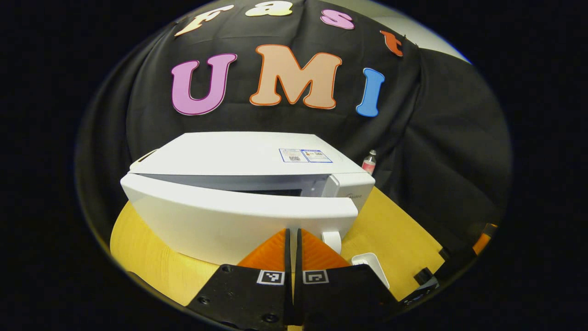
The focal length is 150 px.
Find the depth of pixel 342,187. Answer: ~188 mm
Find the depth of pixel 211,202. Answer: ~115 mm
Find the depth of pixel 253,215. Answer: ~119 mm
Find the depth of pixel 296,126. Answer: ~569 mm
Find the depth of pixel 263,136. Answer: ~331 mm
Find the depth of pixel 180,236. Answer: ~137 mm
